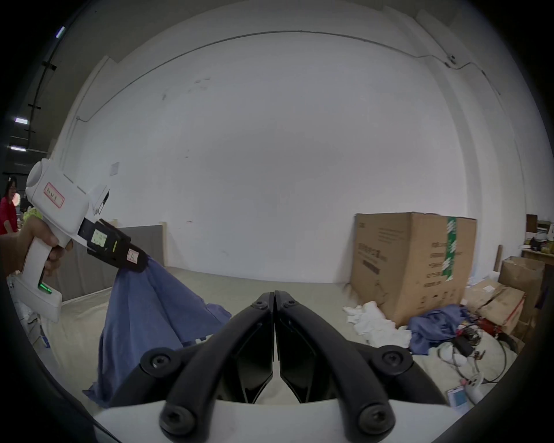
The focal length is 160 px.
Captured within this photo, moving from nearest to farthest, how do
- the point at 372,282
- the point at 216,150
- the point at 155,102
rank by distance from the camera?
the point at 372,282 < the point at 216,150 < the point at 155,102

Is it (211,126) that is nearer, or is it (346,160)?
(346,160)

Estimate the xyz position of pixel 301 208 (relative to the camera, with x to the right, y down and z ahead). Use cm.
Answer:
(16.4, -8.9, 110.9)

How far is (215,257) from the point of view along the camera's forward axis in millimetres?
1186

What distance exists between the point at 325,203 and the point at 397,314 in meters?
0.808

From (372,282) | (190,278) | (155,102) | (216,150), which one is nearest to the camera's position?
(372,282)

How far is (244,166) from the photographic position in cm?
114.5

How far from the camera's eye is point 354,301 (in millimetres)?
776

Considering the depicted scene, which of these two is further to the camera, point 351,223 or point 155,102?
point 155,102

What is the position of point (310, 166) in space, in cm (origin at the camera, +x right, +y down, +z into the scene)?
(23.1, -39.0, 109.3)

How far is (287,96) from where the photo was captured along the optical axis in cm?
109.3

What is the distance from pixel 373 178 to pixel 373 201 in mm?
166

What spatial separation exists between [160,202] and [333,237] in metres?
1.483

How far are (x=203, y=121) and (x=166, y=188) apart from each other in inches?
26.71

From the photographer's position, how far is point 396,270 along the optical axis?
53.0cm

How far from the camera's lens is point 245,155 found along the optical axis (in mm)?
1142

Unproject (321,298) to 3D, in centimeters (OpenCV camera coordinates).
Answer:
(25.1, 43.5, 84.2)

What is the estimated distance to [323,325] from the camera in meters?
0.064

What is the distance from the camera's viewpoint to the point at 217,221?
1.178 meters

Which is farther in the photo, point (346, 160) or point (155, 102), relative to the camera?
point (155, 102)

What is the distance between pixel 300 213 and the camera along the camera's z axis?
1111 millimetres

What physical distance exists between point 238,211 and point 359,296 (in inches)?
38.68

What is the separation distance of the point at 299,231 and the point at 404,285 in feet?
2.441
